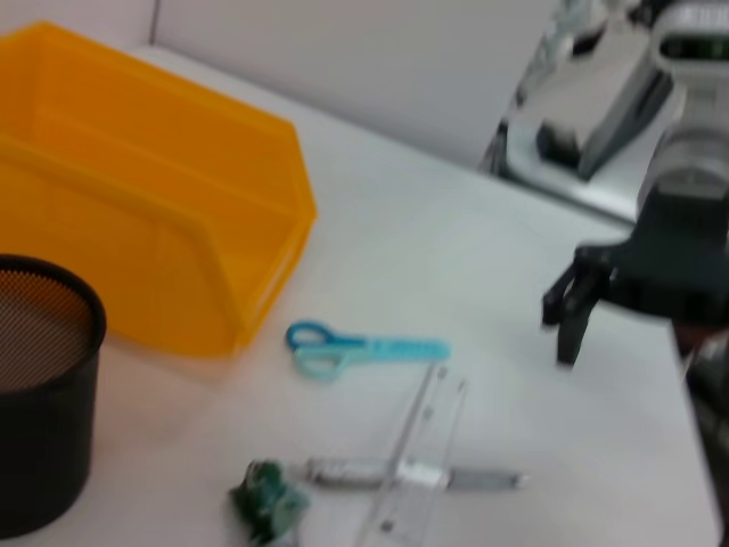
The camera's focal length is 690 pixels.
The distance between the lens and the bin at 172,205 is 352 millimetres.
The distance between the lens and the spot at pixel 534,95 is 2711 millimetres.
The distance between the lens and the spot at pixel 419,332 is 521 millimetres.
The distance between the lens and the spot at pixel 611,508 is 441 millimetres.
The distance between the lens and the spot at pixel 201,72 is 762 millimetres.
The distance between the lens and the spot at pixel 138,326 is 418 millimetres.
